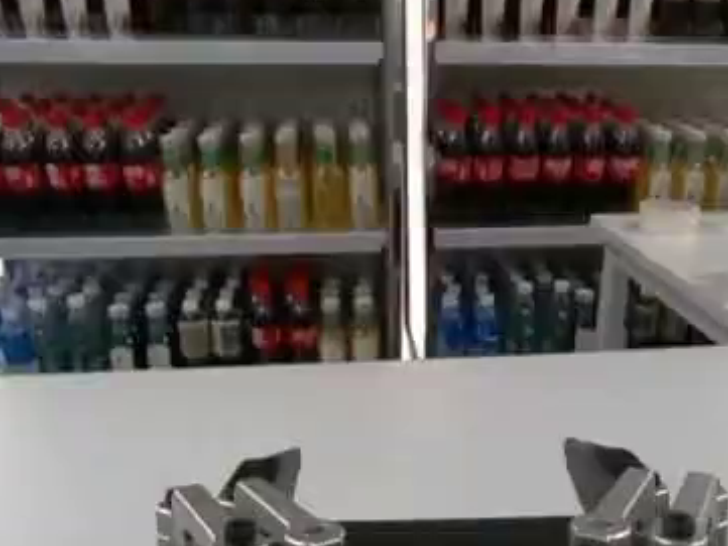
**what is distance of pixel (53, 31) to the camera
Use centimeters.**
It's roughly 130.8 cm from the lens.

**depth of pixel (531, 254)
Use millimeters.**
That's 1575 mm.

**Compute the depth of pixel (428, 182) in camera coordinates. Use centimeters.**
Somewhere near 126.9 cm.

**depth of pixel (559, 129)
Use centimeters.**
It's 134.4 cm away.

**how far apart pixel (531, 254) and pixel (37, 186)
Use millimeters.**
Looks like 1053 mm.

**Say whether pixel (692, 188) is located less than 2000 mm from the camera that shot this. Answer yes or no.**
Yes

